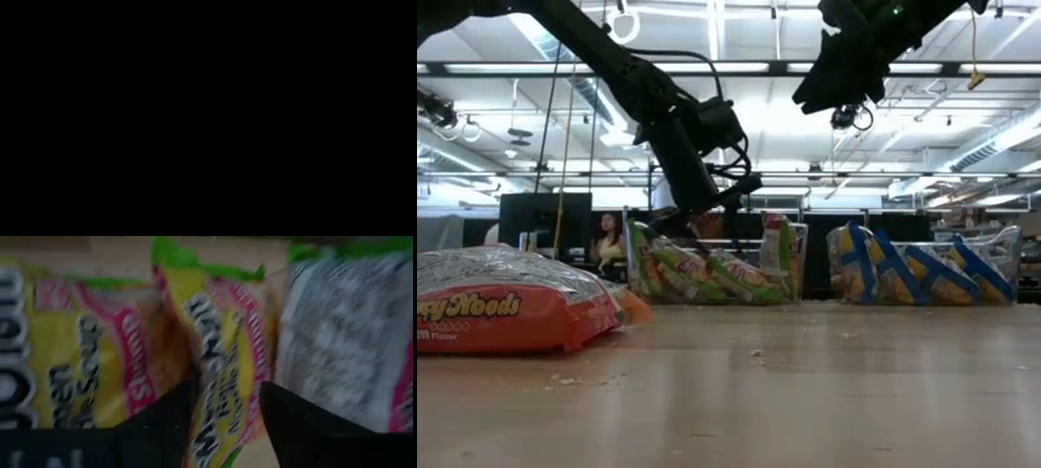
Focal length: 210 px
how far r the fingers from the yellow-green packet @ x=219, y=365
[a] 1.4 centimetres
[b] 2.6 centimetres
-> [a] 1.4 centimetres
